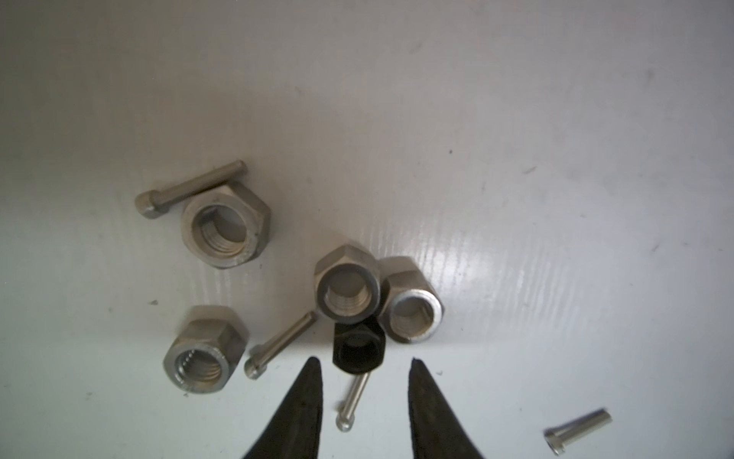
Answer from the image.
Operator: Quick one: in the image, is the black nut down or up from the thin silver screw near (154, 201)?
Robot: Down
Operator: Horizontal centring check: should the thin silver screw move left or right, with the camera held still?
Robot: Right
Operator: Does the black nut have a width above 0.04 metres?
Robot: Nope
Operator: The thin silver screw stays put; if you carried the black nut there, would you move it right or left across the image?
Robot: Left
